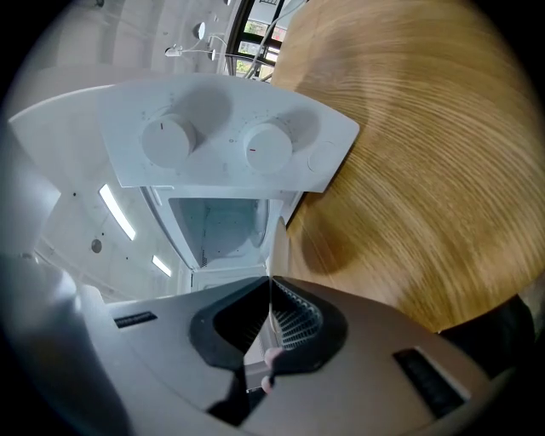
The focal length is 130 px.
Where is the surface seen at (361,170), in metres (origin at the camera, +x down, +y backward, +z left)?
(-0.052, -0.127, -0.102)

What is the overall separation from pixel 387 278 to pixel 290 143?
0.155 meters

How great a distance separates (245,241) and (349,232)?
37.8cm

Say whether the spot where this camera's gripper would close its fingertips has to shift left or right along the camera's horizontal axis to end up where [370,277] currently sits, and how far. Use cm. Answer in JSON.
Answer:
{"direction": "right", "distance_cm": 11.5}

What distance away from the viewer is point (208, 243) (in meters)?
0.407

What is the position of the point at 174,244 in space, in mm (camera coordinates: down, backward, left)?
(60, -225, 204)

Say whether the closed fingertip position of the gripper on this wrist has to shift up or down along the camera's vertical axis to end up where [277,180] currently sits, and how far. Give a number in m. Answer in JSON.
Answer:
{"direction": "up", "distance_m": 0.091}

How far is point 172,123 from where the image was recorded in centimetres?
6.0

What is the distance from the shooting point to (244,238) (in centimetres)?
46.6

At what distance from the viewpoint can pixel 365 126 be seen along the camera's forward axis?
0.366 ft

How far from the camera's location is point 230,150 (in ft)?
0.318

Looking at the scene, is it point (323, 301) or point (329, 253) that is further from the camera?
point (329, 253)

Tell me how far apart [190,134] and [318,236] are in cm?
20.8

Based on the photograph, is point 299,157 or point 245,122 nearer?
point 245,122

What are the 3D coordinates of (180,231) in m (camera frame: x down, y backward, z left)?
(0.028, -0.202, 0.168)

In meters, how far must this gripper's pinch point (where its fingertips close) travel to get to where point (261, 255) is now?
0.261

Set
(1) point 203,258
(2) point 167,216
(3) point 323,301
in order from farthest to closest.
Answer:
(1) point 203,258
(2) point 167,216
(3) point 323,301

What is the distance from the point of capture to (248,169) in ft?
0.381

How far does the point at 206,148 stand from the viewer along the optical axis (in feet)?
0.295

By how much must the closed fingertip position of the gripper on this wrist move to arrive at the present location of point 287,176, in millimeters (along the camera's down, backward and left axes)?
(-95, -28, -22)

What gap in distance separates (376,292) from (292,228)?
0.652 ft

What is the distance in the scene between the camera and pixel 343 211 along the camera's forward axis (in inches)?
6.11

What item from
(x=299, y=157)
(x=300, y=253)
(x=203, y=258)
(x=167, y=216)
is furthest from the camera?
(x=203, y=258)

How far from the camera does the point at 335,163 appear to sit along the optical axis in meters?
0.134

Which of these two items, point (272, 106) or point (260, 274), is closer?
point (272, 106)

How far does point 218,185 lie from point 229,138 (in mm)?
49

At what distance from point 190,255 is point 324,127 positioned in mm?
346
